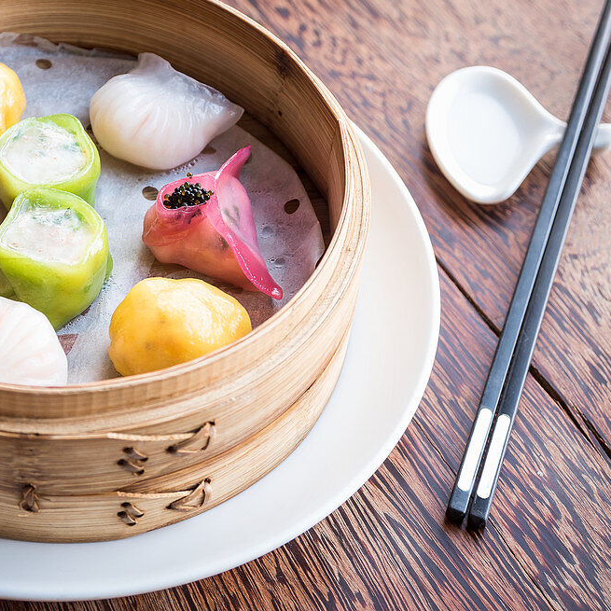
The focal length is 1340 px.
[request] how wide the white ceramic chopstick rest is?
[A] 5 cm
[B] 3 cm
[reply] A
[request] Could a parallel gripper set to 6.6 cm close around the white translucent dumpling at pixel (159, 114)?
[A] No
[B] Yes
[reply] B
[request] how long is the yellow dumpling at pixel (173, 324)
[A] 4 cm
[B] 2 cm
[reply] A
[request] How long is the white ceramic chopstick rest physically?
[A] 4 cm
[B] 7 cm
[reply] B
